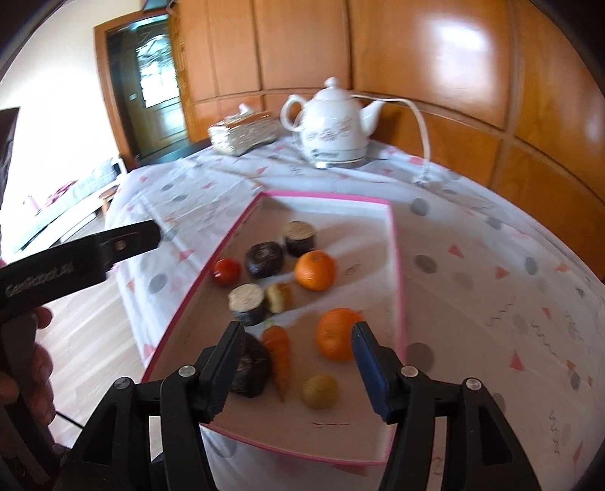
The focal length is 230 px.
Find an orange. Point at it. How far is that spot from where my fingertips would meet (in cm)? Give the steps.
Where the fingertips would meet: pixel (298, 327), depth ≈ 12.9 cm
Orange: pixel (334, 333), depth ≈ 15.9 cm
Ahead = object depth - fingertip depth = 15.9 - 12.9 = 3.0 cm
Right of the fingertips ≈ 2.5 cm
Down from the fingertips ≈ 1.4 cm
Total distance = √(ahead² + right² + down²) = √(3.0² + 2.5² + 1.4²) = 4.1 cm
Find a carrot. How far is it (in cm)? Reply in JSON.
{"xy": [280, 353], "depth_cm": 16.7}
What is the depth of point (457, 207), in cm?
29.0
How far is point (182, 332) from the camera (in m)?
0.186
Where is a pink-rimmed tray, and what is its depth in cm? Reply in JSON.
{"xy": [395, 273], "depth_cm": 20.6}
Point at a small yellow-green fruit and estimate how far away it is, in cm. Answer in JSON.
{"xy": [319, 391], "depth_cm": 13.8}
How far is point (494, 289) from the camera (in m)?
0.212
